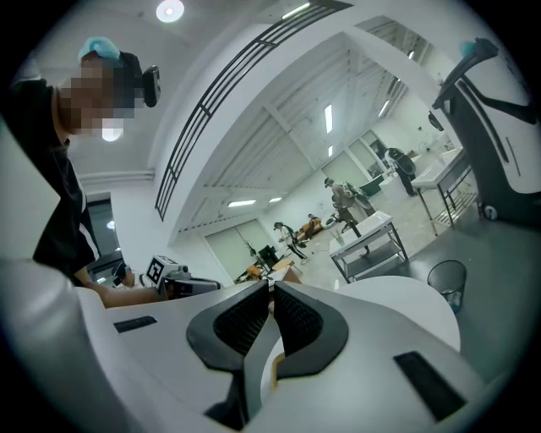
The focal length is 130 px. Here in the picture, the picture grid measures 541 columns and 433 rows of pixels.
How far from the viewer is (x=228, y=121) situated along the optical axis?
1.323m

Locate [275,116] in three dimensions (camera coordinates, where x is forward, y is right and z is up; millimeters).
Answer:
(1657, 53, 1587)

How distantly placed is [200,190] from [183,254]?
6.967 ft

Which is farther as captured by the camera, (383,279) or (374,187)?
(374,187)

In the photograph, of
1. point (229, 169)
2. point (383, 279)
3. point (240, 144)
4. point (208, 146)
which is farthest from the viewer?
point (229, 169)

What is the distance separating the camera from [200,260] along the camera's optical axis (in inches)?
131.27

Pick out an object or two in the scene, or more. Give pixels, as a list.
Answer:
- table [407, 296]

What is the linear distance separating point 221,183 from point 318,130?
287.1cm

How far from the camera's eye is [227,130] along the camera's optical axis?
1.355 metres

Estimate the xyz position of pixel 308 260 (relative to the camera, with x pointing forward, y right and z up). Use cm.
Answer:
(361.6, 110.8, -124.4)

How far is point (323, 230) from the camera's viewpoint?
5678 millimetres

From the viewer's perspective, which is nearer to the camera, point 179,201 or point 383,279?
point 383,279

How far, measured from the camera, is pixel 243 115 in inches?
50.19

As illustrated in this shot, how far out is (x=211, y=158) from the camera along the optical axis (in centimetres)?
159.7

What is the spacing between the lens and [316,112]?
2253mm

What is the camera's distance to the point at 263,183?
4.109m

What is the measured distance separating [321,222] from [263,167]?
12.215ft

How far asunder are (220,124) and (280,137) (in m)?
1.468
